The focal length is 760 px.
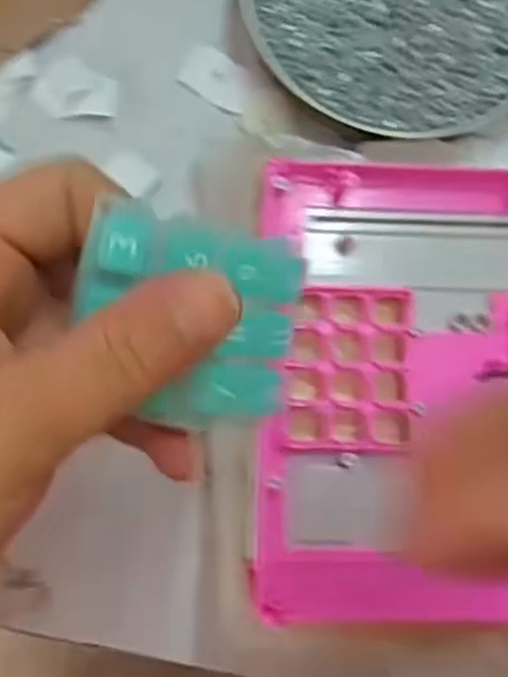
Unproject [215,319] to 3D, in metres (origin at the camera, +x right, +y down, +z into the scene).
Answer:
(-0.008, -0.004, 0.160)

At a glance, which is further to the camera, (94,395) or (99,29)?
(99,29)

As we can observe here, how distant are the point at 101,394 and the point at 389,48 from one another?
0.24 metres

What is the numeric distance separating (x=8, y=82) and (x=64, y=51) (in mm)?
28

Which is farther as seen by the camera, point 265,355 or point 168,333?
point 265,355

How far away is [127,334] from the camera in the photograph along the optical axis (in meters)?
0.16

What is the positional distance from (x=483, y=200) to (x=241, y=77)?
0.12m

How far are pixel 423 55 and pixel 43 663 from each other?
33.8 cm

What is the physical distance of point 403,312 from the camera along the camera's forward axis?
289mm

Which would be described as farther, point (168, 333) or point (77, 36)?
point (77, 36)

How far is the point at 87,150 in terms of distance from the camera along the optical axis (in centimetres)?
32.4

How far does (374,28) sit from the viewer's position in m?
0.33

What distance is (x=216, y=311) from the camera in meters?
0.16

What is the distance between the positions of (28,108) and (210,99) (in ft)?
0.26

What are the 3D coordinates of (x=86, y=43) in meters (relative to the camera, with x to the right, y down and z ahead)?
(-0.074, -0.130, 0.328)

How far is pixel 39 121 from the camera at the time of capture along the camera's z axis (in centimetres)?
32.3

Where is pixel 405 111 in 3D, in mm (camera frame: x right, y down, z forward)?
(64, -96, 319)

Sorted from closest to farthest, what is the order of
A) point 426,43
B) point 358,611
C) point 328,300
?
point 358,611 < point 328,300 < point 426,43

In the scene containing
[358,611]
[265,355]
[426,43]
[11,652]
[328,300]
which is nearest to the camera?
[265,355]

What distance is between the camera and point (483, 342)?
0.29 meters

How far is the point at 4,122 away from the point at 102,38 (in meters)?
0.06

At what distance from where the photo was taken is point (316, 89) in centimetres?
32.3

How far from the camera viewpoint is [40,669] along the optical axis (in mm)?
386
